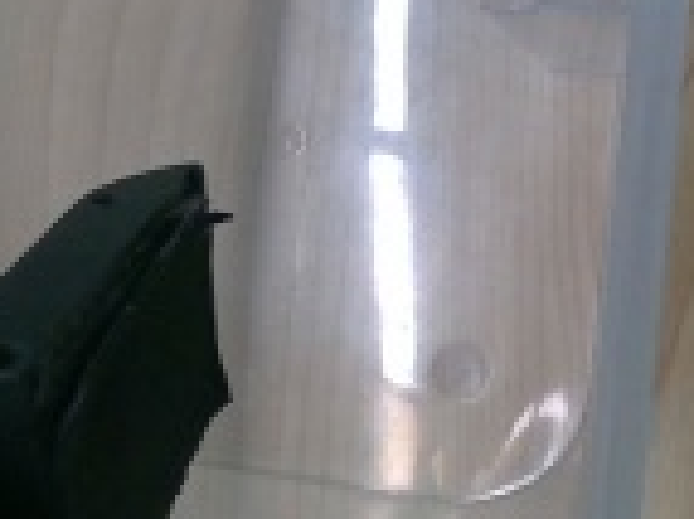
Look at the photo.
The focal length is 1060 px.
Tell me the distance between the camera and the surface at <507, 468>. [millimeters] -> Around 221 mm
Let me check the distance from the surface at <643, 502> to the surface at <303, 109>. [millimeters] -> Around 108 mm
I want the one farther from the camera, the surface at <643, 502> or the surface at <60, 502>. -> The surface at <643, 502>
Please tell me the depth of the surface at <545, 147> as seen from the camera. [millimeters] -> Around 212 mm
